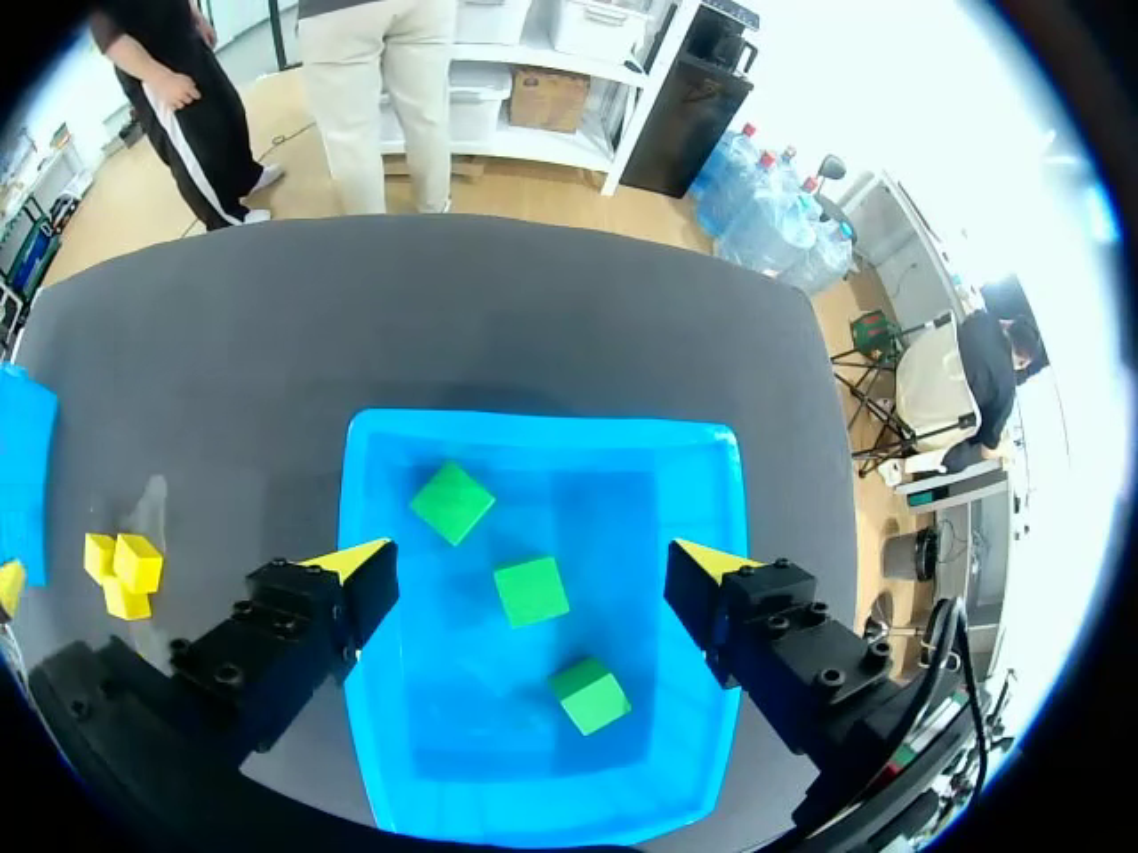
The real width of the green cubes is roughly 3 centimetres.
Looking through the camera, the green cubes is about 17 centimetres away.
